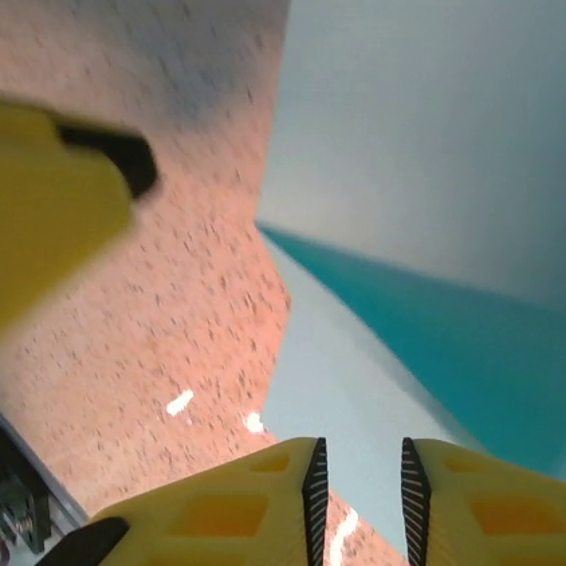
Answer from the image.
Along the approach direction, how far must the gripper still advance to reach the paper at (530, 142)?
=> 4.5 centimetres
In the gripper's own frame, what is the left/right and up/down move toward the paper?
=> right: 3.6 centimetres and up: 4.7 centimetres
